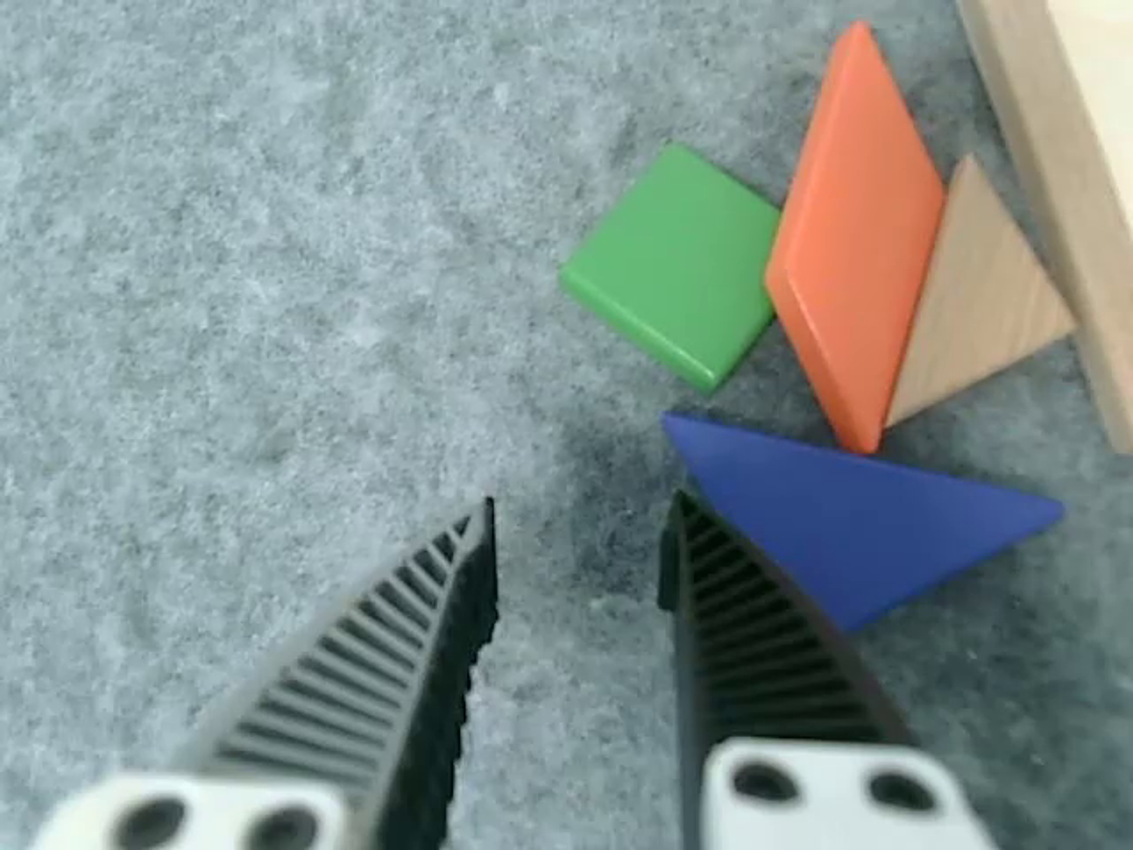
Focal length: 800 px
For the green square, the width is 33 mm.
The estimated distance from the dark blue triangle seen at (852, 512) to the green square seen at (680, 266) is 47 mm.
The green square appears at a camera distance of 132 mm.
